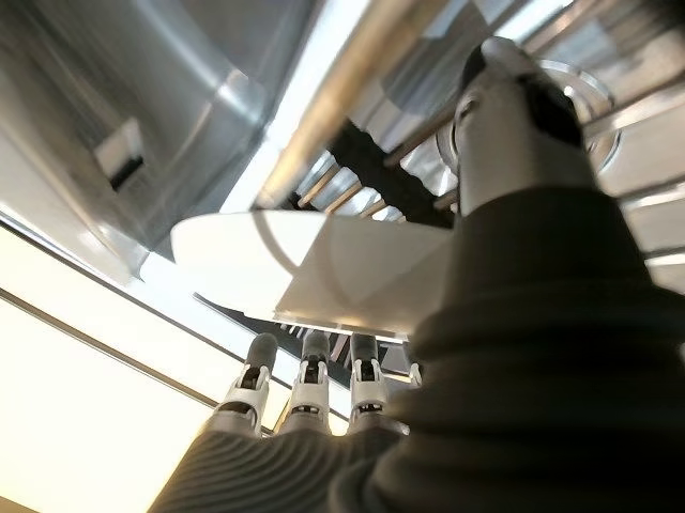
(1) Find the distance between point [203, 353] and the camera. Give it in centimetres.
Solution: 40.6 cm
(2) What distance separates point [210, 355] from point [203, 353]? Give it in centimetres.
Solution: 0.8 cm
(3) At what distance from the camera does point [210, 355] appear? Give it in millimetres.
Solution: 408 mm
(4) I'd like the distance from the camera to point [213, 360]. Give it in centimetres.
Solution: 41.0 cm
